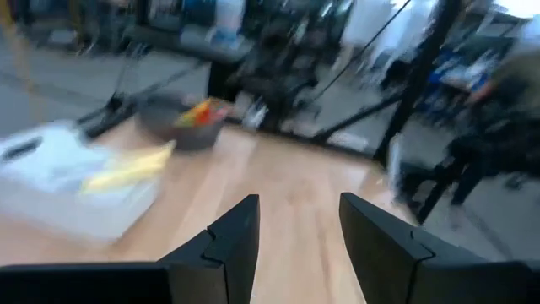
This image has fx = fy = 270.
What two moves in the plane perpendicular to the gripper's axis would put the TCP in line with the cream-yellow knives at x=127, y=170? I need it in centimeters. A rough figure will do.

left 22cm, down 10cm

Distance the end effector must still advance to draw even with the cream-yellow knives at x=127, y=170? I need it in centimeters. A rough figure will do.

27cm

